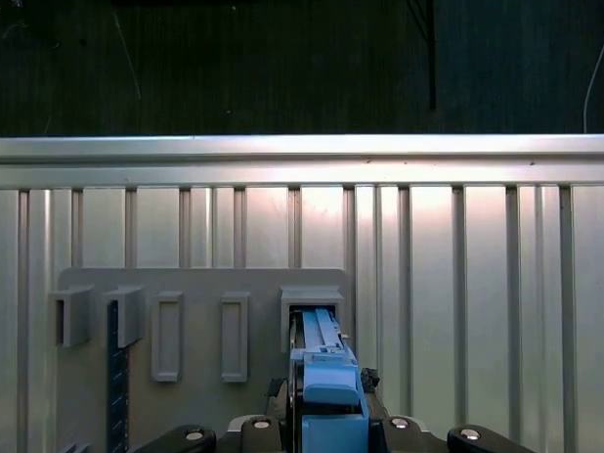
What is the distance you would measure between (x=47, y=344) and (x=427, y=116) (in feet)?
3.549

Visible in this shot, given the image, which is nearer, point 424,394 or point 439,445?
point 439,445

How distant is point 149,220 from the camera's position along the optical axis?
0.278 metres

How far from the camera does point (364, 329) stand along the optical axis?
27.8 cm

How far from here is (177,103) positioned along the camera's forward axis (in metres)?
1.102

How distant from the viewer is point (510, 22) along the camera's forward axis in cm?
114.7

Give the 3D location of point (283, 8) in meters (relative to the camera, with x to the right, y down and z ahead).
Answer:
(-0.052, -0.628, 1.114)

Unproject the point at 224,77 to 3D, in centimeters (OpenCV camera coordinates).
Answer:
(-22.3, -42.4, 110.5)

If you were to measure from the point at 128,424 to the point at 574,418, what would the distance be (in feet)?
1.049

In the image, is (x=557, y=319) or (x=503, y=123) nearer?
(x=557, y=319)

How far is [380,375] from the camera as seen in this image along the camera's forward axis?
27.7 cm

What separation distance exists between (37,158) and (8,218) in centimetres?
4.8

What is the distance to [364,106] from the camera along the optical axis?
1.110 meters

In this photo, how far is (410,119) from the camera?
1114 mm

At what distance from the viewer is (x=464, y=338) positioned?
28.0cm

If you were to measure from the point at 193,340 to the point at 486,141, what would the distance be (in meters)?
0.254
